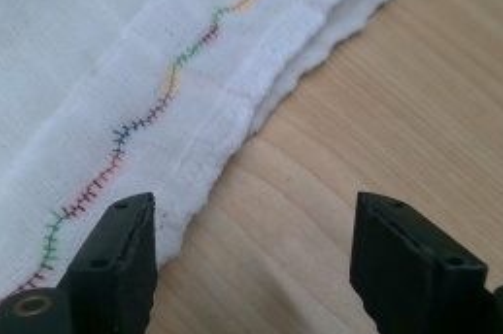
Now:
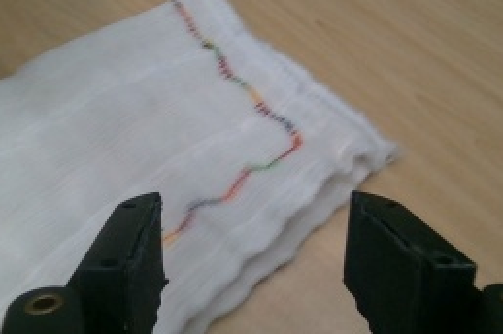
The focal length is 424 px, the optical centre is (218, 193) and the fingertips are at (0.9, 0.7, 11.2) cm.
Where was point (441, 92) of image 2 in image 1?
out of view
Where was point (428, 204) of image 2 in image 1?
[465, 34]
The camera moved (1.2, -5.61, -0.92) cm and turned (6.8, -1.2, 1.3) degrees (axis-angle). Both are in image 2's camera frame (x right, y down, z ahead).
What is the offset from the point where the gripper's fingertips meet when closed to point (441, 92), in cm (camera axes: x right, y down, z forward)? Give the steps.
Same point in image 1: out of view, so can't triangulate
Depth by eye ≈ 24.4 cm
Right of the camera ≈ 13.0 cm
Down from the camera ≈ -5.9 cm
From the fingertips = (right, down, depth) - fingertips = (13.0, -5.9, 24.4) - (0.9, 0.7, 11.2) = (12.1, -6.6, 13.2) cm
Between the fingers? no
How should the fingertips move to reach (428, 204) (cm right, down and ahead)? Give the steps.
Same point in image 1: (465, 34)
Lens distortion: small
With the camera's turn undone = (465, 34) rotated by (-6.8, 1.2, -1.3) degrees = (465, 82)
Disparity in y = 82 - 204 = -122 px
Pixels from centre = 82 - 193 = -111 px
Depth = (focal length × move down - pixels from centre × move ahead) / disparity = (424 × (-5.61) - (-111) × (-0.92)) / (-122) = (-2378.64 - 102.12) / (-122) = -2480.76 / (-122) = 20.3 cm
Right of the camera = (x - centre x) × depth / focal length = (428 - 218) × 20.3 / 424 = 10.1 cm
Down from the camera = (y - centre y) × depth / focal length = (204 - 193) × 20.3 / 424 = 0.5 cm
From the fingertips = (right, down, depth) - fingertips = (10.1, 0.5, 20.3) - (0.9, 0.7, 11.2) = (9.2, -0.2, 9.1) cm
Between the fingers? no
